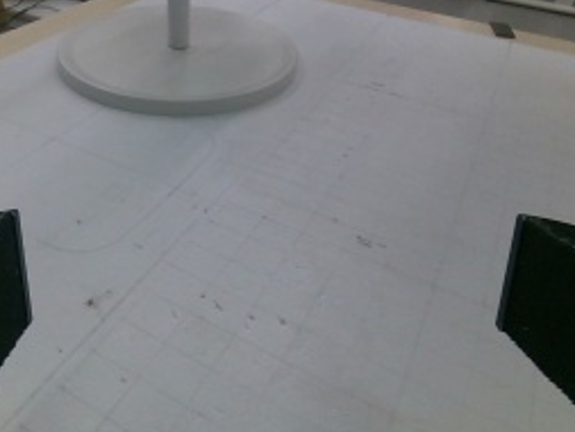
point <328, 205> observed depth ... 30.2 cm
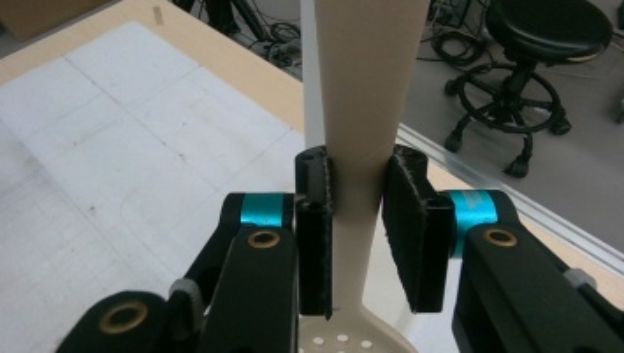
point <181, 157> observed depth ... 49.4 cm
